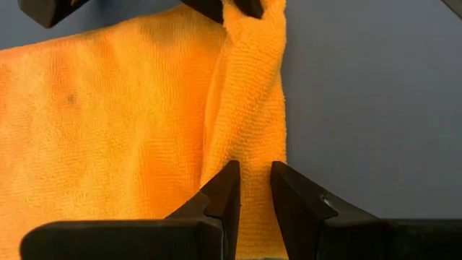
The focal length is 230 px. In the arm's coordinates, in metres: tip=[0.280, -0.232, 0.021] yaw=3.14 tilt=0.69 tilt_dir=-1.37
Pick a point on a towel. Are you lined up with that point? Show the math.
Towel: at (249, 130)
Where the gripper would land if lowered vertically: (255, 174)
Error right in the picture ≈ -0.002 m
Error up in the picture ≈ 0.021 m
Picture right, in the arm's axes = (cos(yaw), sin(yaw)) = (cos(3.14), sin(3.14)) = (-1.000, 0.002)
Picture up, in the arm's axes = (-sin(yaw), cos(yaw)) = (-0.002, -1.000)
Move = error right × picture right + error up × picture up = -0.002 × (-1.000, 0.002) + 0.021 × (-0.002, -1.000) = (0.002, -0.021) m
New position = tip + move = (0.280, -0.232) + (0.002, -0.021) = (0.282, -0.253) m
Distance to move = √(0.002² + (-0.021)²) = 0.021 m
Lined up (within 0.02 m)? 0.021 ≥ 0.02, so no
